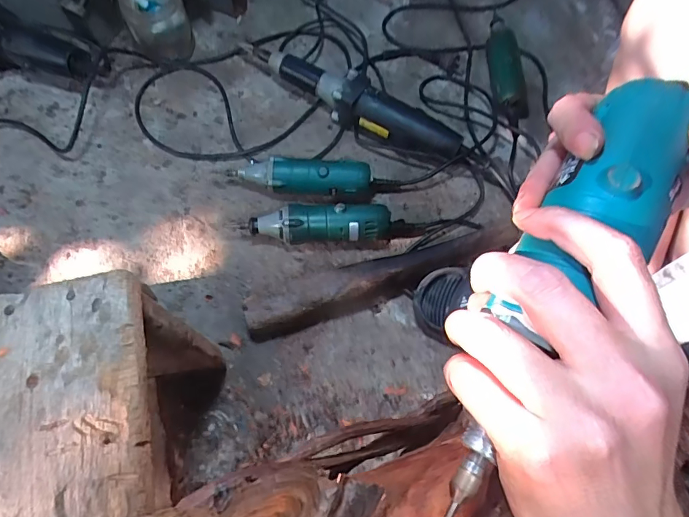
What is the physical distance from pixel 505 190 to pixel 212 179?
0.46 metres

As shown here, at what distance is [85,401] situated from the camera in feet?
0.91

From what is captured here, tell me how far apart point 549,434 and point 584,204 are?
3.93 inches

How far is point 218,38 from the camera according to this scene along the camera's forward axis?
0.79 meters

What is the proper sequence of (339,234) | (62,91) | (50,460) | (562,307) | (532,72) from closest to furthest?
1. (562,307)
2. (50,460)
3. (339,234)
4. (62,91)
5. (532,72)

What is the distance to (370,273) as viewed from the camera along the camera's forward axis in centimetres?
58.9

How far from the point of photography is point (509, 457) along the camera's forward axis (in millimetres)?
158

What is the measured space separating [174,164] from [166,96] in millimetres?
131

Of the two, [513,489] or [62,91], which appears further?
[62,91]

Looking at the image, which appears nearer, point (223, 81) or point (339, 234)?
point (339, 234)

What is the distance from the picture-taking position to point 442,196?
2.308 feet

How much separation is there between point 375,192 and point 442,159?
114 millimetres

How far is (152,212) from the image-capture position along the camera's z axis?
2.139 ft

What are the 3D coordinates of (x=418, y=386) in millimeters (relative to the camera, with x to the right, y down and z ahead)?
(98, 169, 591)

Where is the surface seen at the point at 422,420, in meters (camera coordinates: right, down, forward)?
(0.067, 0.139, 0.383)

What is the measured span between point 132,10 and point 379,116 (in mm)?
402

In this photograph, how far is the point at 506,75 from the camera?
2.385 feet

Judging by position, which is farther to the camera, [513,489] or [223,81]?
[223,81]

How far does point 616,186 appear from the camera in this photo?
0.19 m

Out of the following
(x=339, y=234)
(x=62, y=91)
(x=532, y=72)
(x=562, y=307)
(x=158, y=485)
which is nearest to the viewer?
(x=562, y=307)

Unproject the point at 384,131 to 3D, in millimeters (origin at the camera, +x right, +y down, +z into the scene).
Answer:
(62, -200, 702)

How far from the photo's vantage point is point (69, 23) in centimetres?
68.3

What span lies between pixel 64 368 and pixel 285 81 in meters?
0.60
